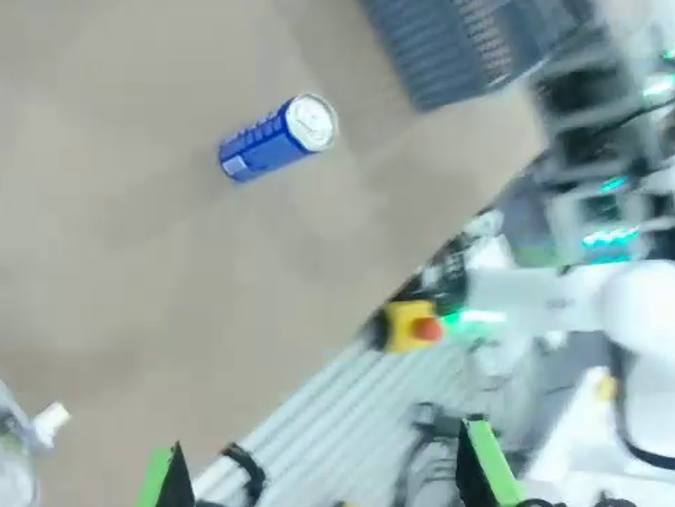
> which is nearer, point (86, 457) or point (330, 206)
point (86, 457)
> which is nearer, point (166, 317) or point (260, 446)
point (166, 317)
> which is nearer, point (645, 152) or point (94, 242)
point (94, 242)
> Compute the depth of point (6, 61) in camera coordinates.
about 36.8 cm
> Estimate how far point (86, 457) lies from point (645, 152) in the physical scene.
about 259.8 cm
